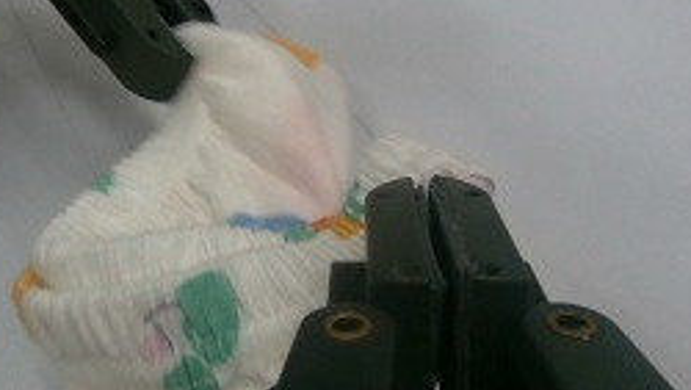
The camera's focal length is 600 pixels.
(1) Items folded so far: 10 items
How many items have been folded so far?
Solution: 10 items.
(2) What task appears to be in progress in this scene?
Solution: A robot appears to be handling or arranging a piece of soft fabric using two grippers.
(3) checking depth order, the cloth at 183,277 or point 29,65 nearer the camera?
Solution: the cloth at 183,277
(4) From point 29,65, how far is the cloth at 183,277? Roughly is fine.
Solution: 20 cm
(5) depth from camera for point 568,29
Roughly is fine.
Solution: 25 cm
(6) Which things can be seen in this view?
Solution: The view shows a white gathered fabric item with colourful patches, a dark gripper in the foreground, part of another dark gripper at the upper left, and a pale surface.
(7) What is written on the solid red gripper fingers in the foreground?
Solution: The gripper fingers in the foreground are black rather than red, and no writing is visible on them.
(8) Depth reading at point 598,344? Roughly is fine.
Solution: 7 cm
